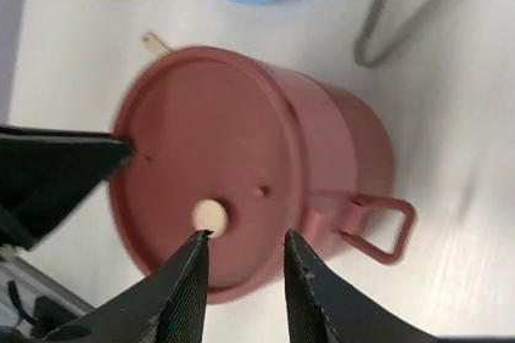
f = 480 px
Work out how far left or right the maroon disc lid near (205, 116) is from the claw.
2.5 cm left
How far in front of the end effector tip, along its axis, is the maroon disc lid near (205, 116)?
11.9 cm
